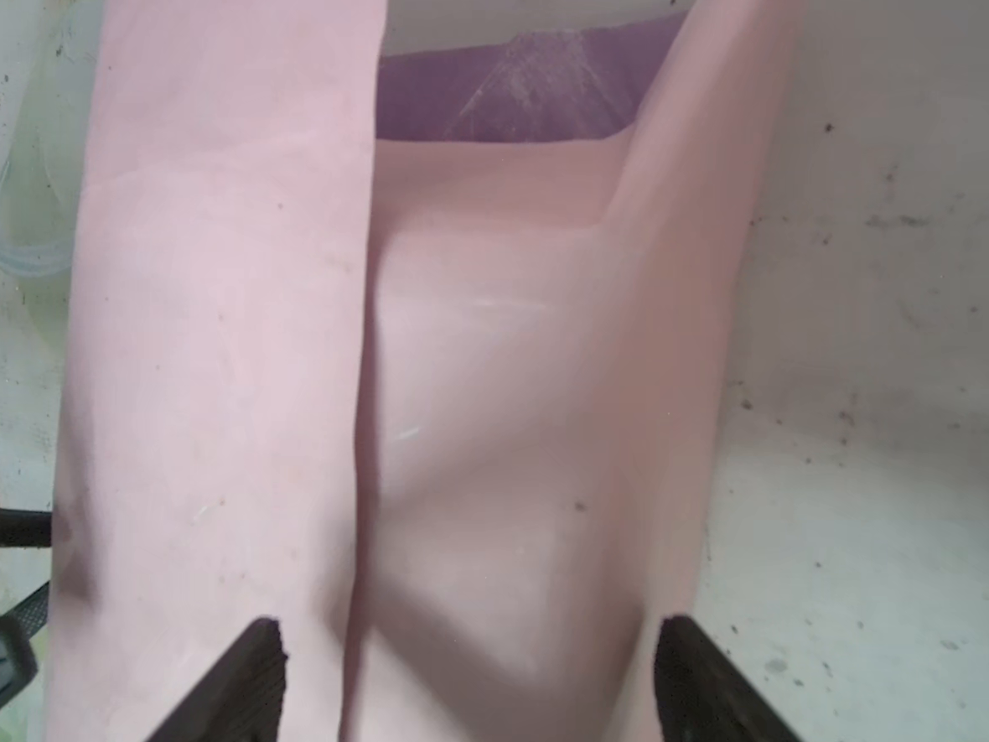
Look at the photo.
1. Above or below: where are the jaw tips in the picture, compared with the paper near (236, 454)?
below
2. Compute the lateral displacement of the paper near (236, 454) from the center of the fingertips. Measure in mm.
45 millimeters left
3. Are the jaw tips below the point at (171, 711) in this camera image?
no
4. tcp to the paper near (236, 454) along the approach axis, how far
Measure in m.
0.028 meters
